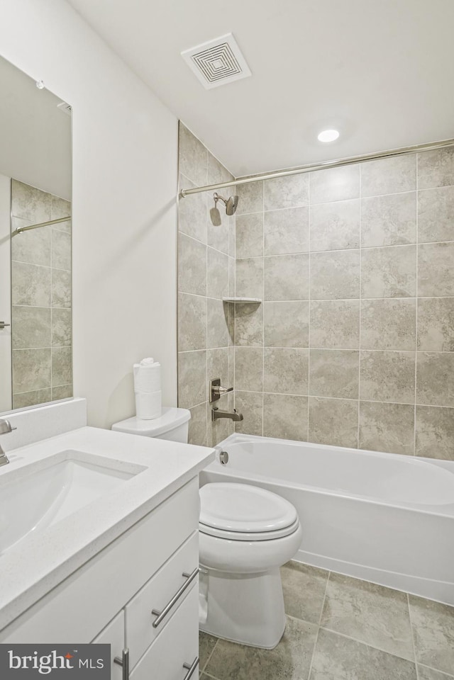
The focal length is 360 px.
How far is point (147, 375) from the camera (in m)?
1.527
